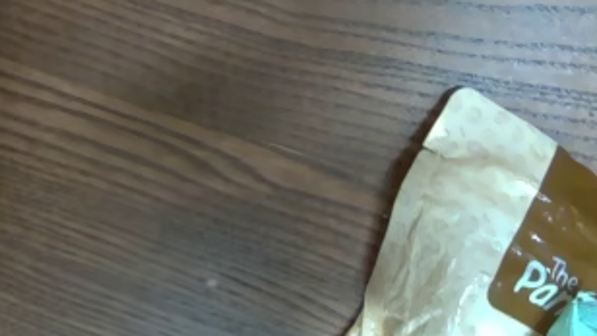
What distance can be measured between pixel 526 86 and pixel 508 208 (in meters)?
0.049

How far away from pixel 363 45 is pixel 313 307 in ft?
0.351

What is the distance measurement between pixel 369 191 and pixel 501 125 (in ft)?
0.183

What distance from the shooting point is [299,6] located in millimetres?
239

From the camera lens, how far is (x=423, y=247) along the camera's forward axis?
0.222 meters

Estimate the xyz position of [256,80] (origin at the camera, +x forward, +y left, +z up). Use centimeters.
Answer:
(24.5, 1.6, 3.3)

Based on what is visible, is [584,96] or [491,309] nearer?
[491,309]

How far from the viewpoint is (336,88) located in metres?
0.242

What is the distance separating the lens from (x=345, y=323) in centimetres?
25.8

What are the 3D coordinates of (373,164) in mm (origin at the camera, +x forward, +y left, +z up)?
(246, -29, 1)

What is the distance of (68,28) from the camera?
0.815ft

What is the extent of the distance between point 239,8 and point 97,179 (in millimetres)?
89

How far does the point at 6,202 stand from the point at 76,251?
35mm

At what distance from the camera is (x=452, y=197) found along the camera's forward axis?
22.1 cm

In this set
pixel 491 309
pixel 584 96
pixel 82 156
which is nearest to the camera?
pixel 491 309

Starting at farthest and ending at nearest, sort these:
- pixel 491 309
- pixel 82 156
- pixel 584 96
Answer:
1. pixel 82 156
2. pixel 584 96
3. pixel 491 309

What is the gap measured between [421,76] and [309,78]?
4.3 cm

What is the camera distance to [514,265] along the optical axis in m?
0.215

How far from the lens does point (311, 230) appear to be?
253 millimetres

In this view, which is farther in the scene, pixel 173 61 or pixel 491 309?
pixel 173 61

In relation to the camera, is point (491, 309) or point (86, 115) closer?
point (491, 309)

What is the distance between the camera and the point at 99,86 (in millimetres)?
251

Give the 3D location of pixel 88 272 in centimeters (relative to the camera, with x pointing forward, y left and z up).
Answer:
(26.5, 8.8, -4.4)
